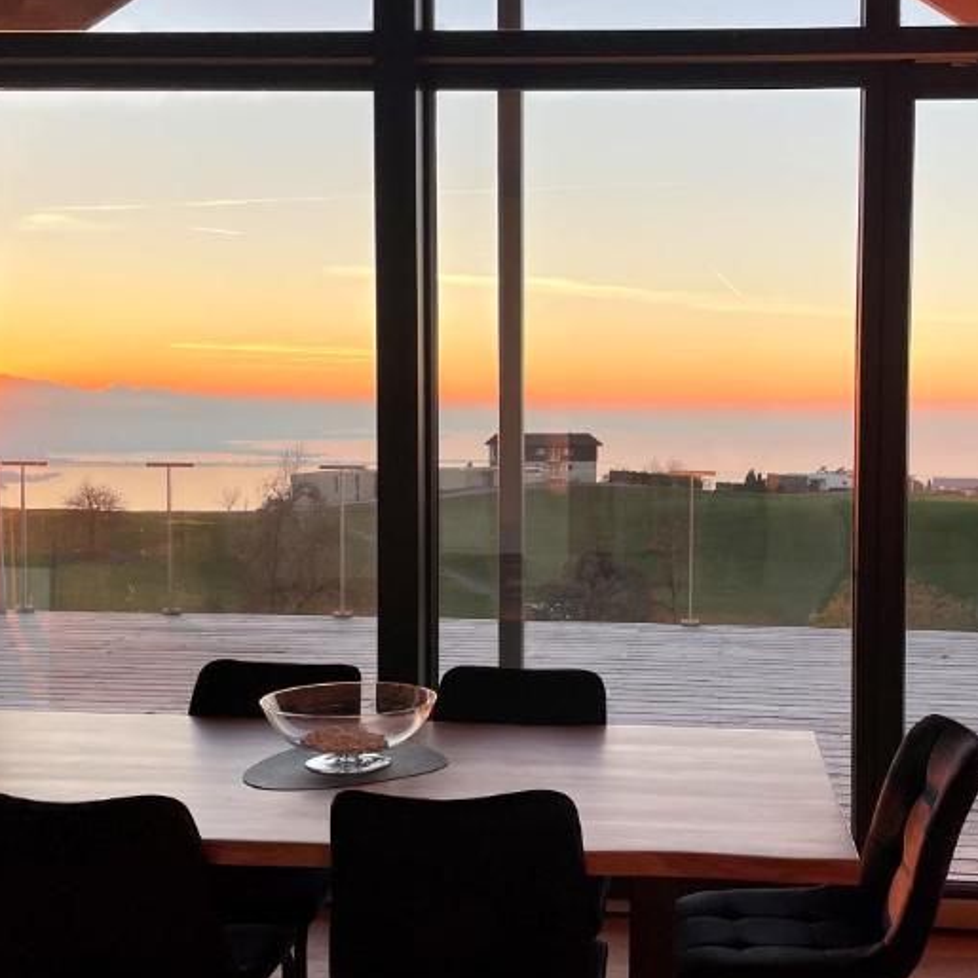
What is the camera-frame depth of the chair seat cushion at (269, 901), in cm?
335.9
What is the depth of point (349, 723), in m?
3.07
